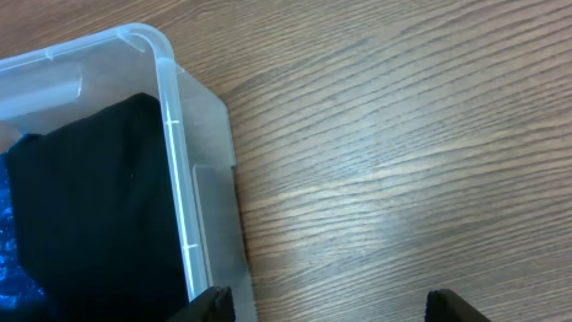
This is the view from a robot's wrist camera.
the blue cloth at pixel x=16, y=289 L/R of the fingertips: left
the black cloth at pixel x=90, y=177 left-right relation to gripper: left
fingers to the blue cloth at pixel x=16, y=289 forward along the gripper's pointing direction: 20 cm
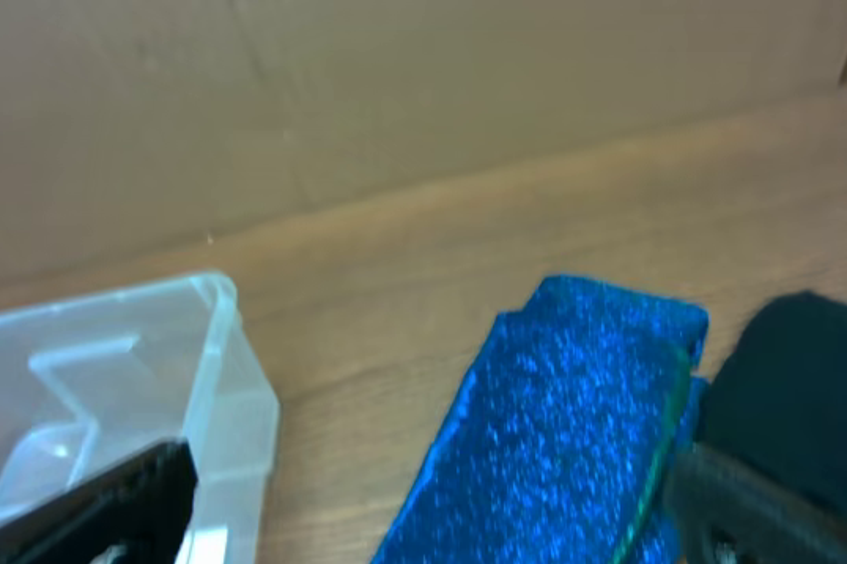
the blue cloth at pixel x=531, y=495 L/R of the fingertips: right
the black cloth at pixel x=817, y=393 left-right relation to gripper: right
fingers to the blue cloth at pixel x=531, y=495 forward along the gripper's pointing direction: 15 cm
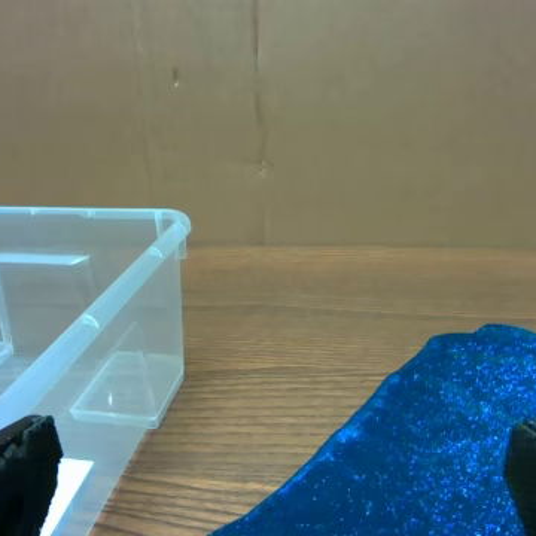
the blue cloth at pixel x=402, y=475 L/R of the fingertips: right
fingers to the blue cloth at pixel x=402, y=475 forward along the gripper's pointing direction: 13 cm
